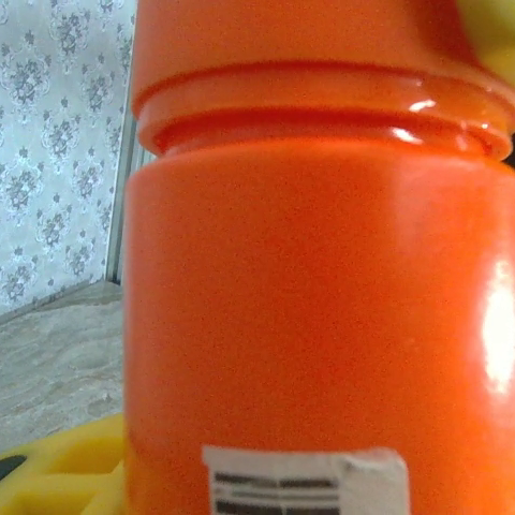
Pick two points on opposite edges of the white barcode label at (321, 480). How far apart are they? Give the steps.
True span ≈ 2.3 cm
Opposite edges: (210, 480), (407, 480)
Span in pixels = 407 - 210 = 197 px
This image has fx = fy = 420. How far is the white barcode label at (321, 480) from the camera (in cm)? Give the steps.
Depth = focal length × true span / span in pixels = 420 × 2.3 / 197 = 4.9 cm
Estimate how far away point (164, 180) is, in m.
0.051
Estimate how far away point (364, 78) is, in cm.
4.8
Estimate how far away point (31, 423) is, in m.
0.400
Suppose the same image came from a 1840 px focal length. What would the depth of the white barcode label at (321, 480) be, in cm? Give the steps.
Depth = focal length × true span / span in pixels = 1840 × 2.3 / 197 = 21.5 cm
